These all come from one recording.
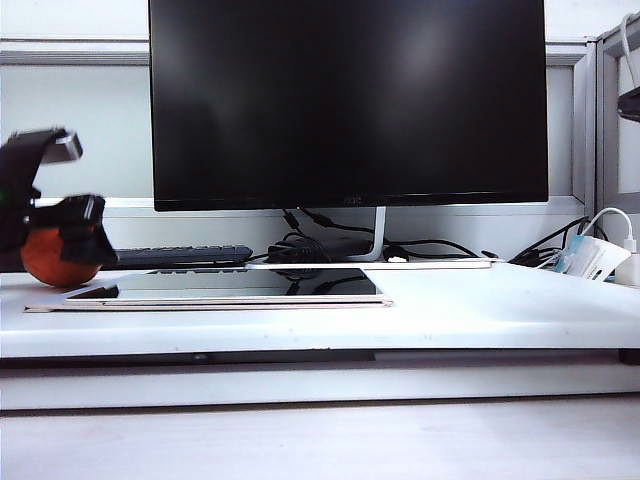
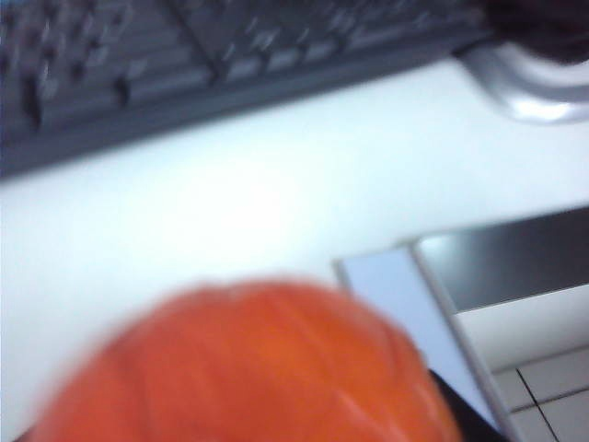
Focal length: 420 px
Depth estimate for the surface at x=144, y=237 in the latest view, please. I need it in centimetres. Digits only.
15.2

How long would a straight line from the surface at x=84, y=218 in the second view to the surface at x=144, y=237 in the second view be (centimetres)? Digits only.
2.5

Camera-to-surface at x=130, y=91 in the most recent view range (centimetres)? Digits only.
17.0

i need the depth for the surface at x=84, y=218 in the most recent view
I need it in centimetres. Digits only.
15.6

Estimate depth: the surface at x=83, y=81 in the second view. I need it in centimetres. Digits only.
17.2

